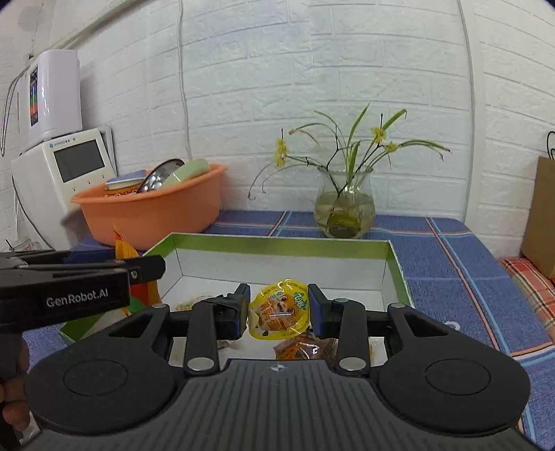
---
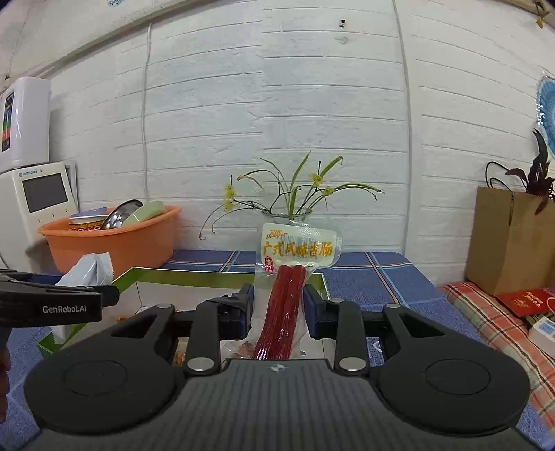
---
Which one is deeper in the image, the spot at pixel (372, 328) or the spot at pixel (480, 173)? the spot at pixel (480, 173)
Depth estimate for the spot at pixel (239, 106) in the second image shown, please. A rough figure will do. 552 millimeters
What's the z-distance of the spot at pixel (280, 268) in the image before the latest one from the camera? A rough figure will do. 309 millimeters
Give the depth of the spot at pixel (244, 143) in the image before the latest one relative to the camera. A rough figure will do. 561 millimeters
